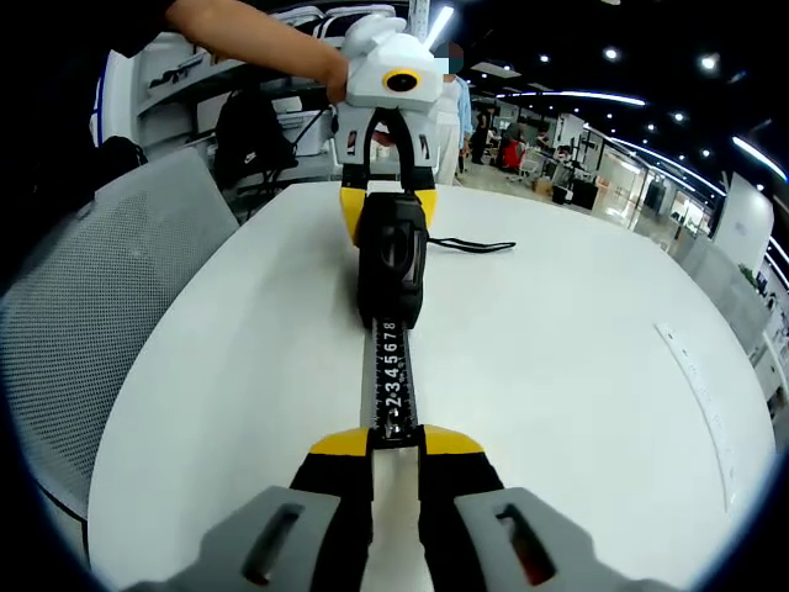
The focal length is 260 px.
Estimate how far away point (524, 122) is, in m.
4.19
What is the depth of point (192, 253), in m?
0.26
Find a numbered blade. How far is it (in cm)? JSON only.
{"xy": [392, 403], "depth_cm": 12.9}
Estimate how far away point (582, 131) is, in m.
3.52
